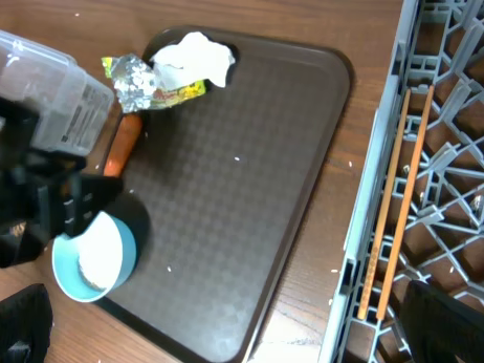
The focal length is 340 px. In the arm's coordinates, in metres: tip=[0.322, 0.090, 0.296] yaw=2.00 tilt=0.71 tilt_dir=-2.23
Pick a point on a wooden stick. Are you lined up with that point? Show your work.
Wooden stick: at (401, 225)
Spot straight below the gripper: (333, 268)
Error right in the image ≈ 0.069 m
Error up in the image ≈ 0.043 m
Image right, in the arm's axes = (cos(yaw), sin(yaw)) = (cos(2.00), sin(2.00)) = (-0.416, 0.909)
Image up, in the arm's axes = (-sin(yaw), cos(yaw)) = (-0.909, -0.416)
Move = error right × image right + error up × image up = 0.069 × (-0.416, 0.909) + 0.043 × (-0.909, -0.416) = (-0.068, 0.045) m
Goal = tip + move = (0.322, 0.090) + (-0.068, 0.045) = (0.254, 0.135) m
Length of the move = √((-0.068)² + 0.045²) = 0.082 m
Lined up (within 0.02 m)? 0.082 ≥ 0.02, so no
